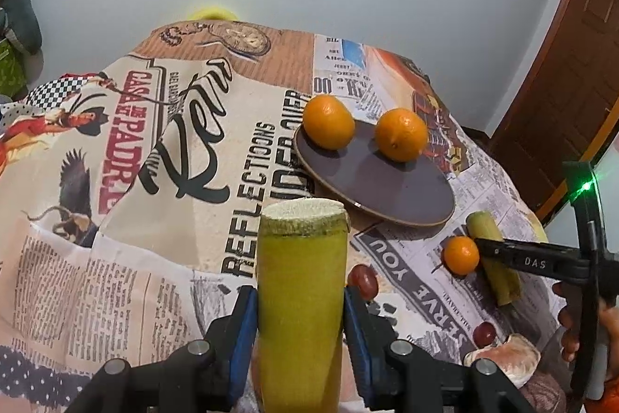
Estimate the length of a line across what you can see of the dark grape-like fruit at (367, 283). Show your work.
Actual span ≈ 2.6 cm
Opposite edges: (351, 268), (377, 293)
Span in pixels = √((377 − 351)² + (293 − 268)²) = 36 px
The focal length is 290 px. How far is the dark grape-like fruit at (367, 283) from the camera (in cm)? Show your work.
Depth = focal length × actual span / span in pixels = 290 × 2.6 / 36 = 20.9 cm
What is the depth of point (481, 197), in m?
0.348
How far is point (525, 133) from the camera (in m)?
1.570
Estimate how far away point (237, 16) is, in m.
1.020
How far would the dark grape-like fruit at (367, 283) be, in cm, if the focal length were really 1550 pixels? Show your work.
Depth = focal length × actual span / span in pixels = 1550 × 2.6 / 36 = 111.9 cm
